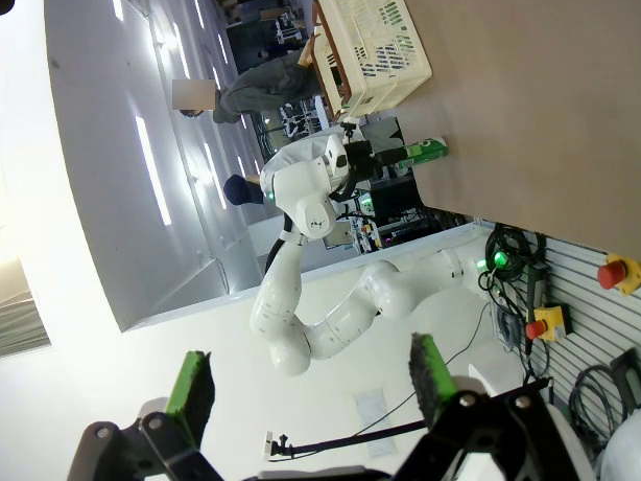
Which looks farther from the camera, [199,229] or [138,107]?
[199,229]

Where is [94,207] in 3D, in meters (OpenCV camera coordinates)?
(-1.564, -0.233, 2.273)

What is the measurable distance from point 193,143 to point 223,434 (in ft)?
12.32

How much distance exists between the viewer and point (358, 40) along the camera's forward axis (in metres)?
0.74

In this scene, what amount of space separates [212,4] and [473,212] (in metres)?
7.67

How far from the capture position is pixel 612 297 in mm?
545

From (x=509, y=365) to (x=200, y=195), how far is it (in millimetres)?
4218

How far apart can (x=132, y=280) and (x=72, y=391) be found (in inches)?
37.51

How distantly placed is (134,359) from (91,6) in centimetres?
301.0

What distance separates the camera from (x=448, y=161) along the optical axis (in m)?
0.87

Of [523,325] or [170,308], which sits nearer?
[523,325]

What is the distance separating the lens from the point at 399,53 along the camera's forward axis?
2.475 ft

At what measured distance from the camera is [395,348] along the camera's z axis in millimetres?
1948

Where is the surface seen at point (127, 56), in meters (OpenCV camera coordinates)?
(-1.968, -1.889, 3.183)

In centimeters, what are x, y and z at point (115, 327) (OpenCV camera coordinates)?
(-129.9, 54.9, 209.1)

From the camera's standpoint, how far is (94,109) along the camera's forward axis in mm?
2452

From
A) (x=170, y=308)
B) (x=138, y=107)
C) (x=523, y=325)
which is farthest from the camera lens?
(x=138, y=107)

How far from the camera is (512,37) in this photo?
1.453ft

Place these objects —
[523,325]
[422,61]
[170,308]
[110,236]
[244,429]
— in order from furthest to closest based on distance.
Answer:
[170,308]
[110,236]
[244,429]
[523,325]
[422,61]

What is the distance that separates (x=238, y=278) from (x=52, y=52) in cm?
377.7

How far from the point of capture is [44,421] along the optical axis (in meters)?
2.08

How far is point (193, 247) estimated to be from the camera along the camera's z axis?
13.177 ft
